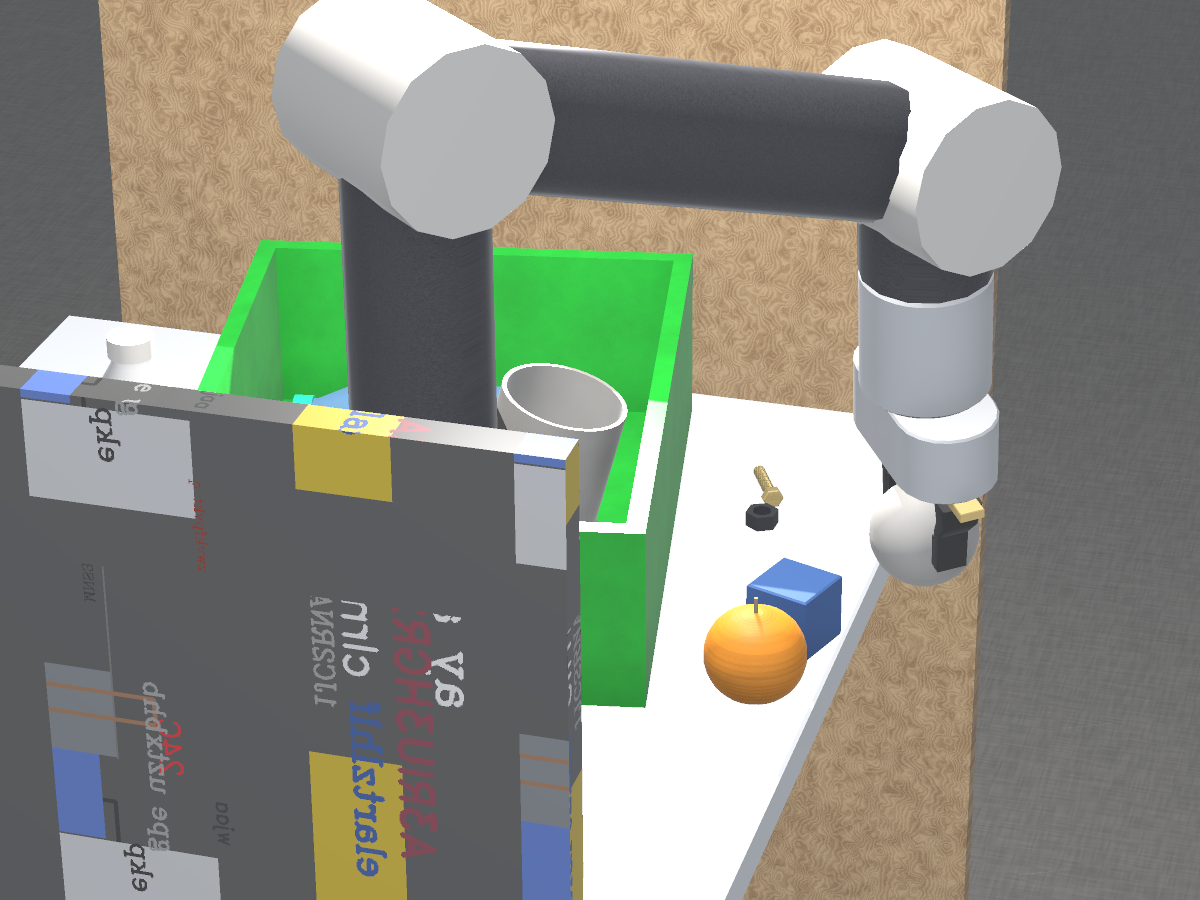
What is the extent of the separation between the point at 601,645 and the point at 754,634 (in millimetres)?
92

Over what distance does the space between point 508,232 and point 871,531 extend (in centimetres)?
68.1

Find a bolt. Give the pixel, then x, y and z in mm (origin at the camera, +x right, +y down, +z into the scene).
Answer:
(767, 487), at (112, 25, 2454)

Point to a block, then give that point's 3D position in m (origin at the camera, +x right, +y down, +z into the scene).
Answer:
(802, 599), at (0.124, 0.092, 2.254)

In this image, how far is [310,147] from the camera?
5.915 feet

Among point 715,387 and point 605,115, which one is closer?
point 605,115

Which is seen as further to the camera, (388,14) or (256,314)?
(256,314)

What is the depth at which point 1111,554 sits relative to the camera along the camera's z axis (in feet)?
11.996

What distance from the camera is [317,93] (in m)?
1.779

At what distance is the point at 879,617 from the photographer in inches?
109.41

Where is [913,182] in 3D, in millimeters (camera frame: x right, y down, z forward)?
(163, -139, 1909)

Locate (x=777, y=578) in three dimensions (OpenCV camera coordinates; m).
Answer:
(0.110, 0.080, 2.277)

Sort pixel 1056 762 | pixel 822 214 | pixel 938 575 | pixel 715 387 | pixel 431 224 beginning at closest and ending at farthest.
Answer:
pixel 431 224, pixel 822 214, pixel 938 575, pixel 715 387, pixel 1056 762

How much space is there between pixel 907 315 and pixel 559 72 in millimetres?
283

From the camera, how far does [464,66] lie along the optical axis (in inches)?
68.56

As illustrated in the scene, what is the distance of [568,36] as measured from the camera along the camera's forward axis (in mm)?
2635

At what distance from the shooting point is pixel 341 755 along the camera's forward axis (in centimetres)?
167.1

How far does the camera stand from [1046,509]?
3741mm

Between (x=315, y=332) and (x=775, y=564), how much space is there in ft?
1.436
